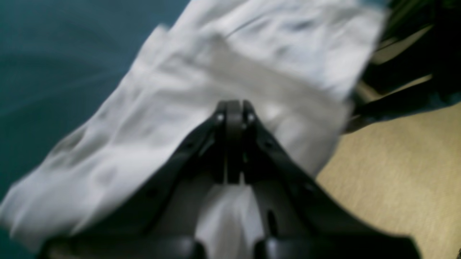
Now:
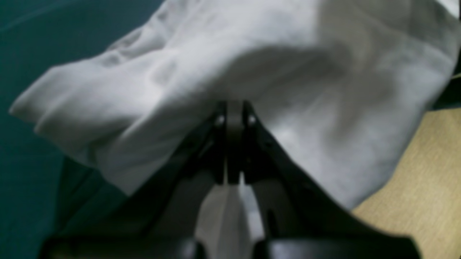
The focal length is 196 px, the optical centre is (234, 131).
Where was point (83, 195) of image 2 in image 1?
out of view
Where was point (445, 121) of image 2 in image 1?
[407, 126]
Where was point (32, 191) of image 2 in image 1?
out of view
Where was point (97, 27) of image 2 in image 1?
[50, 125]
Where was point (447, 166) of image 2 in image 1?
[418, 167]
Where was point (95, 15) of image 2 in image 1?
[48, 114]
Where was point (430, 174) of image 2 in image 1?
[406, 177]
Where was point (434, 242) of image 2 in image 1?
[426, 244]
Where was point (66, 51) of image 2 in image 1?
[22, 150]
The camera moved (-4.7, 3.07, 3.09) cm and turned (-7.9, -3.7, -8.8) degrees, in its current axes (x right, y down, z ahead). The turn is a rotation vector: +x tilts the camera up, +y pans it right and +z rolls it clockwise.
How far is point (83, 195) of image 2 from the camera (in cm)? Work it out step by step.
Match in image 1: out of view, so can't triangulate
Estimated depth ≈ 16.1 cm
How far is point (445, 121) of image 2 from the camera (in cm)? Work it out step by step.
Match in image 1: (407, 126)
Lens distortion: too large to triangulate
Estimated depth ≈ 93.1 cm
